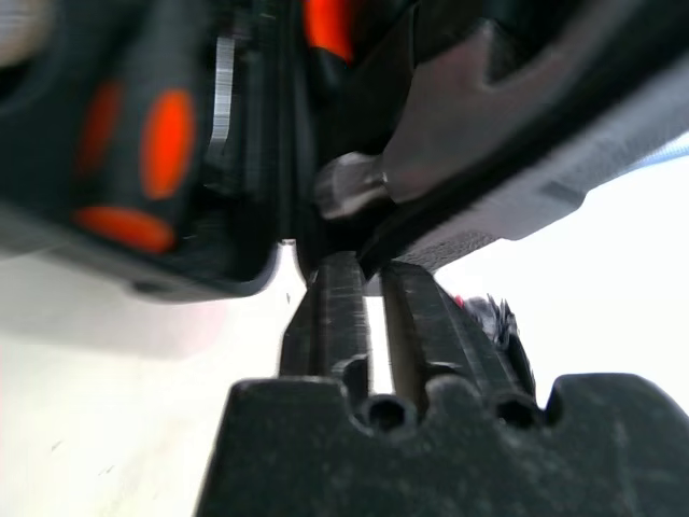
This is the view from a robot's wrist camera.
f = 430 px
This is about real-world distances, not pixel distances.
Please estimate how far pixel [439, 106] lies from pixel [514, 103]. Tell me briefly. As the crow flies, pixel [439, 106] to pixel [514, 103] is 0.8 in.
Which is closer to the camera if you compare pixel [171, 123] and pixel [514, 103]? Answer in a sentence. Of pixel [171, 123] and pixel [514, 103], the one in front from the camera's view is pixel [514, 103].
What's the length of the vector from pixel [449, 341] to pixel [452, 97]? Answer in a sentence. Pixel [452, 97] lies at a distance from pixel [449, 341] of about 2.4 in.
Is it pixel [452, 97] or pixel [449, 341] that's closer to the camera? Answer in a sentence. Of pixel [452, 97] and pixel [449, 341], nearest the camera position is pixel [449, 341].
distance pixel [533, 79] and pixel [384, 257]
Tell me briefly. The estimated distance from pixel [384, 257] to pixel [533, 79] is 2.1 in.
